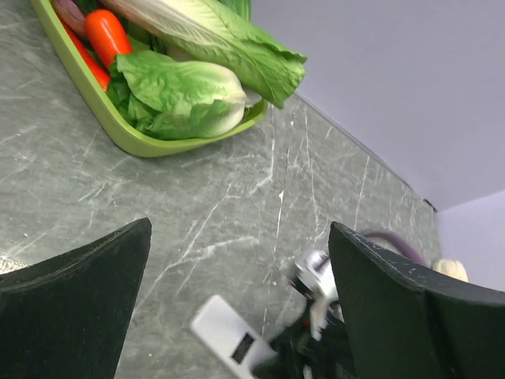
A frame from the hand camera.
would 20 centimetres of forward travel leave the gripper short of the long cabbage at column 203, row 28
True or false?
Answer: true
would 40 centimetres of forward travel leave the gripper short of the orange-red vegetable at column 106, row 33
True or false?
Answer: false
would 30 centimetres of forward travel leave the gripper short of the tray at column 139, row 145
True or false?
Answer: false
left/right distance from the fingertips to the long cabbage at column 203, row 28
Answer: About 5.8 centimetres to the left.
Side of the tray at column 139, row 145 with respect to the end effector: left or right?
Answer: My answer: left.
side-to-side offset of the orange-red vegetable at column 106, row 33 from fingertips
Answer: From here, 17.5 centimetres to the left.
